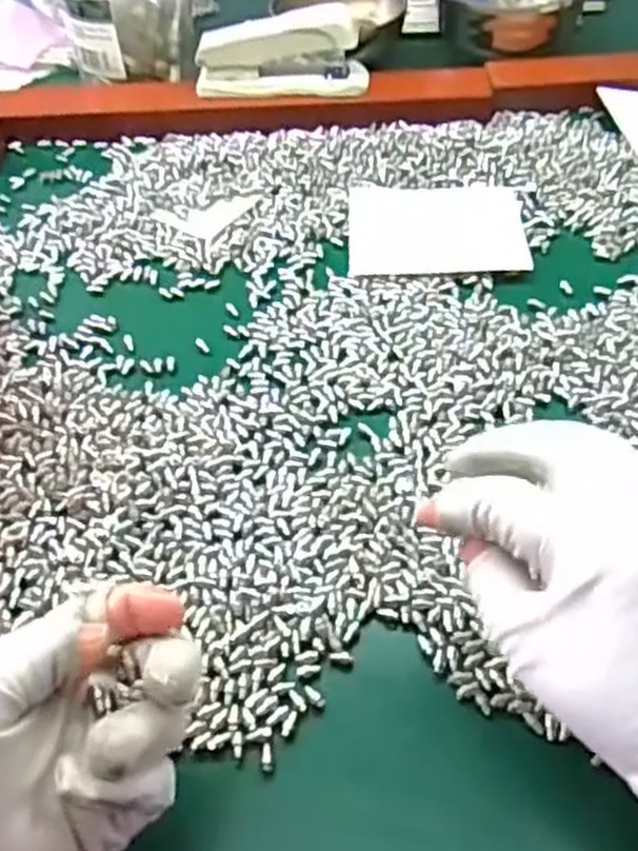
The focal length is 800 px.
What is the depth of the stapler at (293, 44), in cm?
59.5
